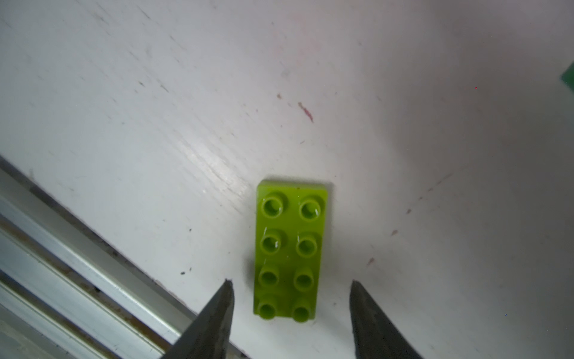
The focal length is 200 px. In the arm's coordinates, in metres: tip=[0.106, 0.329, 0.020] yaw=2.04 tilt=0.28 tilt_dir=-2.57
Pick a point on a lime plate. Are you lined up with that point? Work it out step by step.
Lime plate: at (290, 248)
Spot straight below the gripper: (289, 288)
Gap right in the picture: about 0.001 m
Gap up in the picture: about 0.020 m
Picture right, in the arm's axes = (cos(yaw), sin(yaw)) = (cos(2.04), sin(2.04)) = (-0.452, 0.892)
Picture up, in the arm's axes = (-sin(yaw), cos(yaw)) = (-0.892, -0.452)
Move = gap right * picture right + gap up * picture up = 0.001 * (-0.452, 0.892) + 0.020 * (-0.892, -0.452) = (-0.018, -0.008) m
New position = tip + move = (0.106, 0.329) + (-0.018, -0.008) = (0.088, 0.321) m
Length of the move = sqrt((-0.018)^2 + (-0.008)^2) = 0.01970 m
Lined up (within 0.02 m)? 0.01970 < 0.02, so yes
